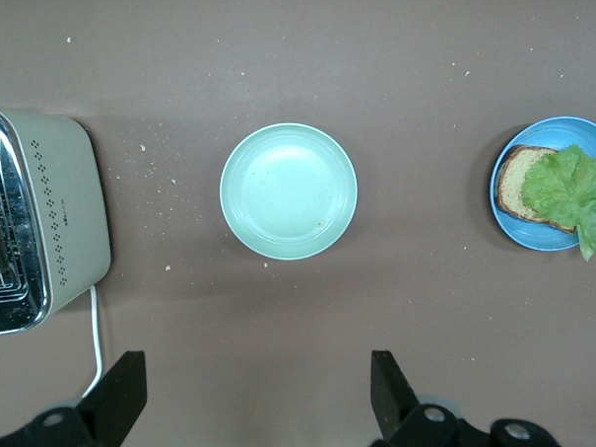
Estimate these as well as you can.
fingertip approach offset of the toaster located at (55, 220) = 10.6 in
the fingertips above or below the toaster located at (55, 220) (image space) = below
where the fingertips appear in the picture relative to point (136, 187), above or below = below
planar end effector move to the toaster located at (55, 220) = 9.8 in left, 1.3 in up
